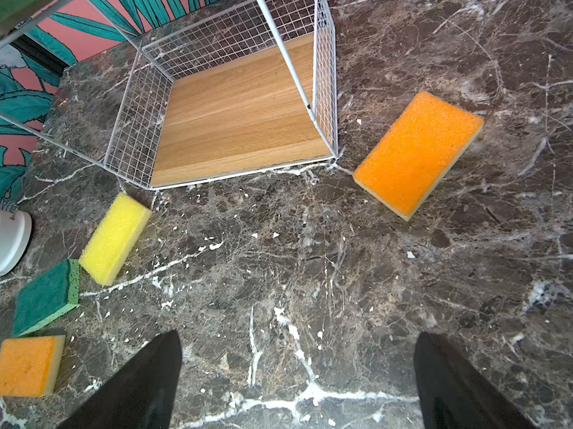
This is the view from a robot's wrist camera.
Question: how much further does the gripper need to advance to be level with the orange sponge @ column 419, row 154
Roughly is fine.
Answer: Approximately 21 centimetres.

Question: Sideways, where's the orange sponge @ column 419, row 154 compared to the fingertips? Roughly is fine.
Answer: 13 centimetres right.

